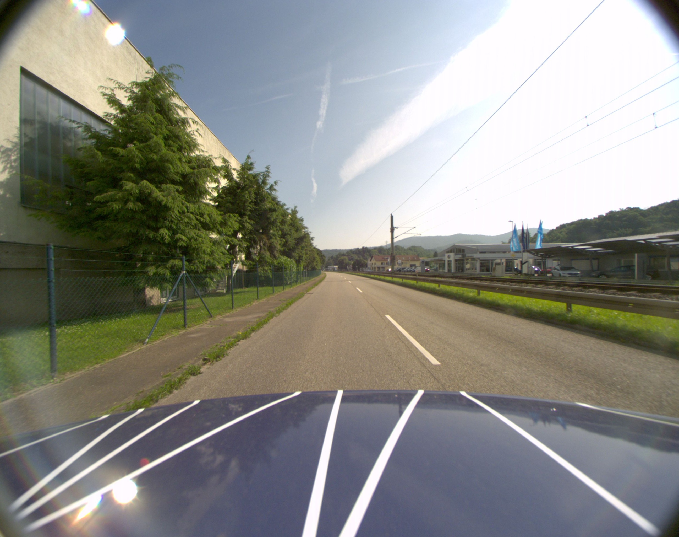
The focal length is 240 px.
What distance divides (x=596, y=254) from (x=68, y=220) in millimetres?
40943

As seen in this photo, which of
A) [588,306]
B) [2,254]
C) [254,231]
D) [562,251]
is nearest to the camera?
[588,306]

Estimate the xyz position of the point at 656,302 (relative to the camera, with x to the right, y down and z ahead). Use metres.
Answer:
(9.82, 0.97, 7.43)

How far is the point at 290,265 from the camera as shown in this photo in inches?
822

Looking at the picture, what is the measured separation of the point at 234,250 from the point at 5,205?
31.0 ft

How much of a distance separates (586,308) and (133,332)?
11.1m

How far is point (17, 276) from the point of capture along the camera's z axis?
21.7ft

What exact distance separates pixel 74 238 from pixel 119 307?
8.90ft

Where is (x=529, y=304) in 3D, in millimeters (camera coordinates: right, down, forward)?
(6692, 1159, 8463)

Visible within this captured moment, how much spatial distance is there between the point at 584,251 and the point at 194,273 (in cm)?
3657

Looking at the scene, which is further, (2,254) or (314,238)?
(314,238)

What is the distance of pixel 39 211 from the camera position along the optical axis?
712 centimetres

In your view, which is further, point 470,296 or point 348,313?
point 470,296

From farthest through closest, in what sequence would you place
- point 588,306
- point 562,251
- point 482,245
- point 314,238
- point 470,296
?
point 482,245 → point 314,238 → point 562,251 → point 470,296 → point 588,306

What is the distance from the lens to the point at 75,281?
799cm

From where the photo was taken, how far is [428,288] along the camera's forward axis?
1506cm

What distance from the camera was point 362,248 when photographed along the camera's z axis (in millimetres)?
65508

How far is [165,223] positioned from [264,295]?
7349mm

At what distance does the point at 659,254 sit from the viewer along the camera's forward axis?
73.7 feet

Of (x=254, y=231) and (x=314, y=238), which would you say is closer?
(x=254, y=231)

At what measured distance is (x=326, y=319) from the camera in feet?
26.2

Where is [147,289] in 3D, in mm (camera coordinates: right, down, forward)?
(-6003, 580, 7406)

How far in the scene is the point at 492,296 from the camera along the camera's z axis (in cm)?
1036
